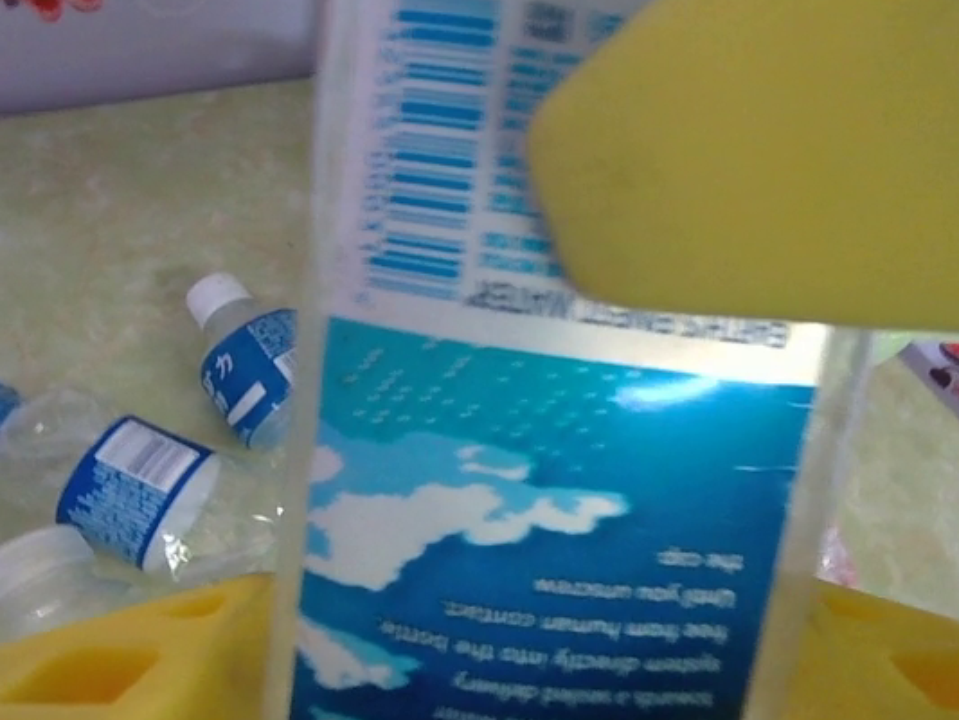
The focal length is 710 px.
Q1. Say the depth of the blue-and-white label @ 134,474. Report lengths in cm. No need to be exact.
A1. About 29 cm.

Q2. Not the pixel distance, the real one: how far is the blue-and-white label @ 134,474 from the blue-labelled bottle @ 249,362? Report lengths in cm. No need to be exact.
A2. About 7 cm.

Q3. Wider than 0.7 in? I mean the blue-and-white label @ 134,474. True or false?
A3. True.

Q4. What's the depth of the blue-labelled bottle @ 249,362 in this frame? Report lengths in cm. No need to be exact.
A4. About 34 cm.

